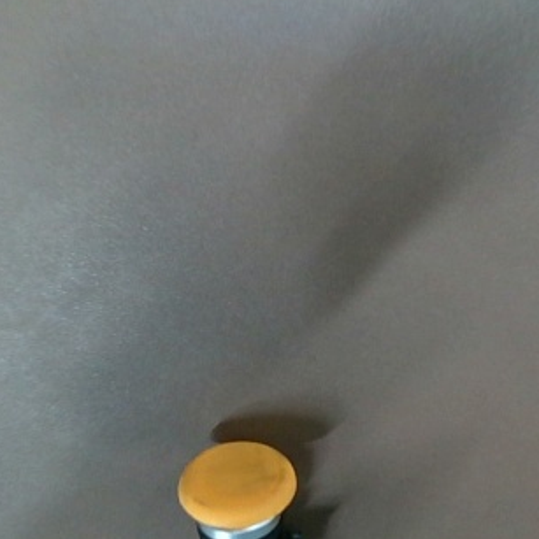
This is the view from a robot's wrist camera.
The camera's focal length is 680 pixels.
Q1. distance from camera to the yellow-capped button seen at 239,485?
A) 341 mm
B) 222 mm
A1. B)

Q2. check: width of the yellow-capped button seen at 239,485 < 88 mm?
A) Yes
B) No
A2. A)

